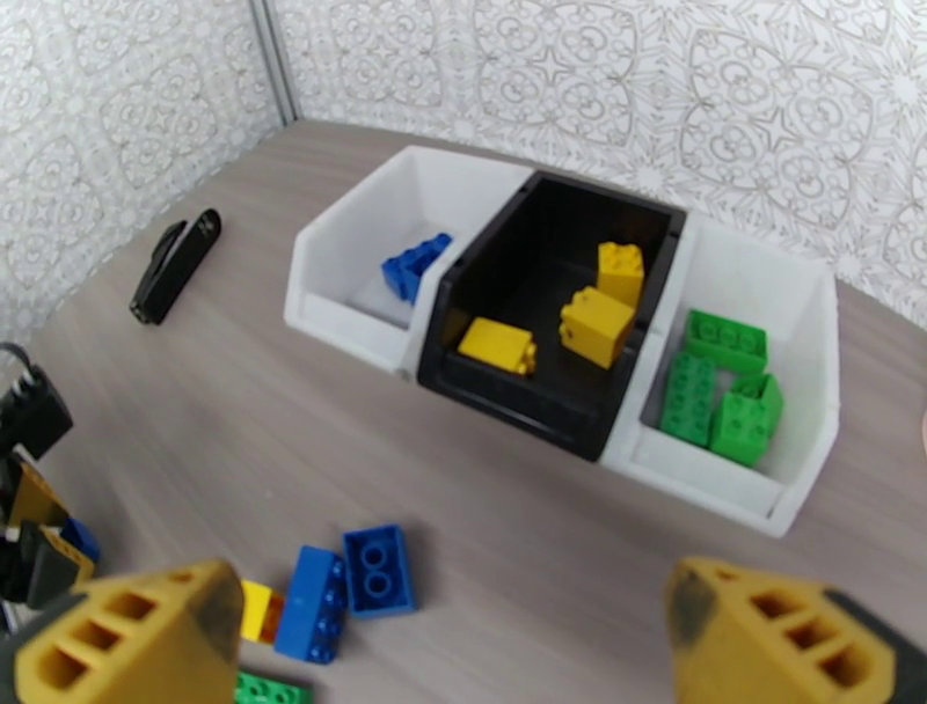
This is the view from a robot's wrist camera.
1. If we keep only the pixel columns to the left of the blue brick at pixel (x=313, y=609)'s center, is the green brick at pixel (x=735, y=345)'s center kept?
No.
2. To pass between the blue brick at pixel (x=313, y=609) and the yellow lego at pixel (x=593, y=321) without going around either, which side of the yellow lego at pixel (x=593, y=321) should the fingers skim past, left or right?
Left.
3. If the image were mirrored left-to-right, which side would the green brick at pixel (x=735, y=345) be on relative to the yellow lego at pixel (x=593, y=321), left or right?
Left.
